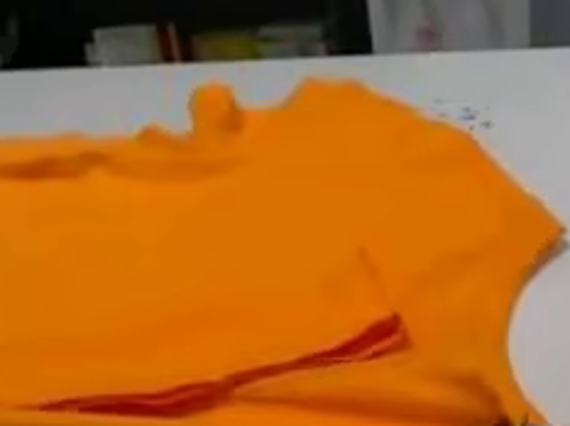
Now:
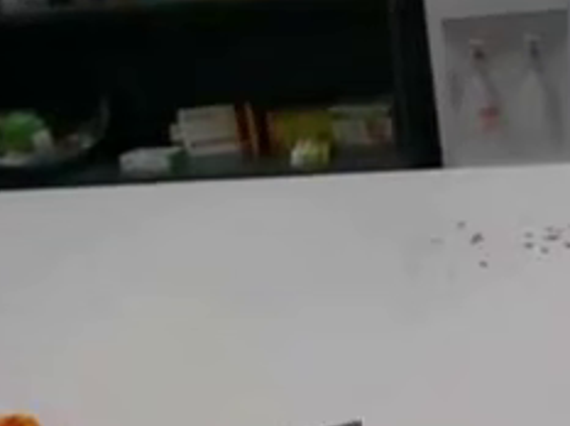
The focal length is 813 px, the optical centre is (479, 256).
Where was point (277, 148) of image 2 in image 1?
hidden
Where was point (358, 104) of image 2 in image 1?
[289, 25]
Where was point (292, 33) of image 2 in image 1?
out of view
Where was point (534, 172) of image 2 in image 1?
[457, 58]
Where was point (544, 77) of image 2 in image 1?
out of view
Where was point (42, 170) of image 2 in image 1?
out of view
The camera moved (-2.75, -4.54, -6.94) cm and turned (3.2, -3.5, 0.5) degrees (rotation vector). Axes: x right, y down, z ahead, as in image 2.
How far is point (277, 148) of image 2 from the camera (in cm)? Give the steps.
Same point in image 1: hidden, so can't triangulate
Depth ≈ 191.2 cm
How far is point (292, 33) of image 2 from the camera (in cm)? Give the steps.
Same point in image 1: out of view, so can't triangulate
Depth ≈ 190.3 cm
